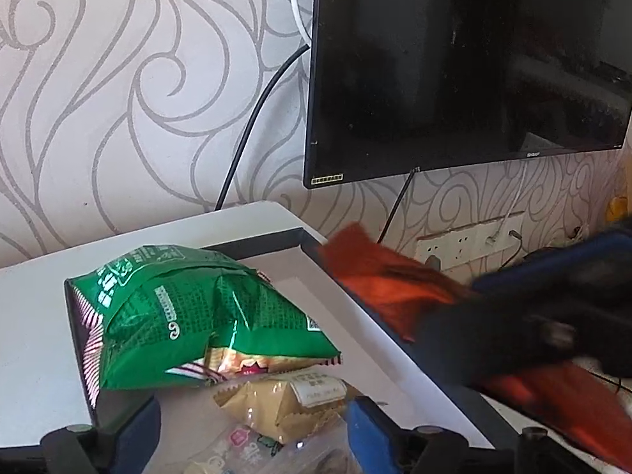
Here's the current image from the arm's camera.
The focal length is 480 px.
Which is closer: the black monitor at (481, 27), the tan cake packet at (286, 408)?
(A) the tan cake packet
(B) the black monitor
A
The tan cake packet at (286, 408) — how wide is it in reality?
(A) 0.03 m
(B) 0.02 m
A
